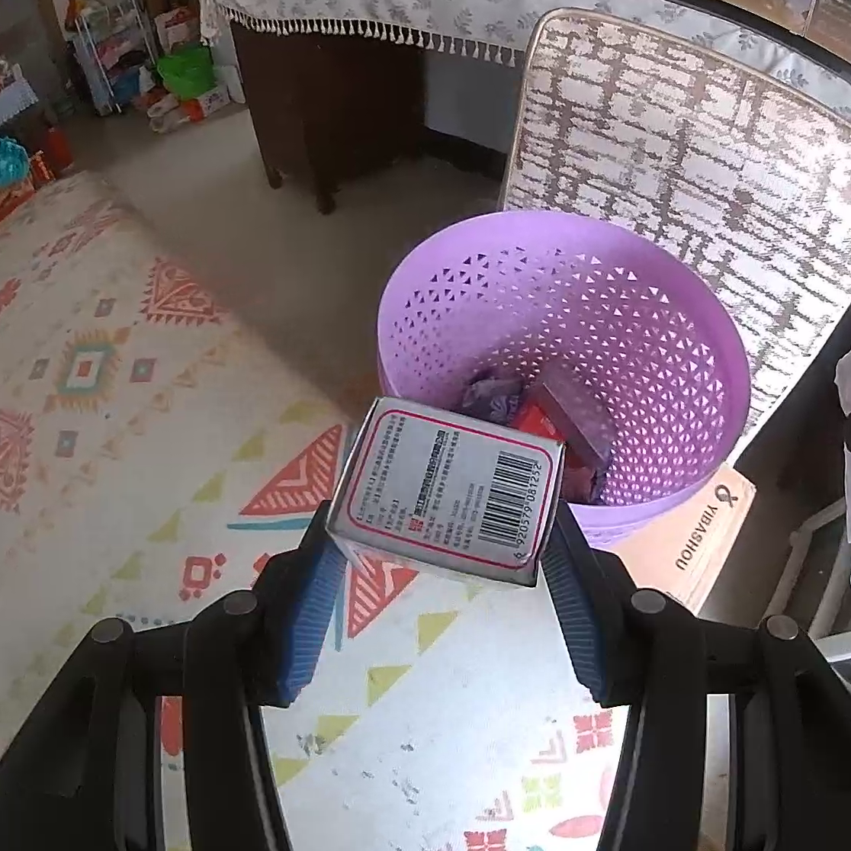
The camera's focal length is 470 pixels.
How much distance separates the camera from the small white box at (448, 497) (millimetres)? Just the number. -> 98
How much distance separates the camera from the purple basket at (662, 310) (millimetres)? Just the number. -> 302
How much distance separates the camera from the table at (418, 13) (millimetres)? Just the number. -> 723
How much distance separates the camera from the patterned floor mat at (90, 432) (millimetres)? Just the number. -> 225
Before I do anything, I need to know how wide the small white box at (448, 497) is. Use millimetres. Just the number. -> 46
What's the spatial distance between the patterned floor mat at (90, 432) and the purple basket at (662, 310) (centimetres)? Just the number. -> 39
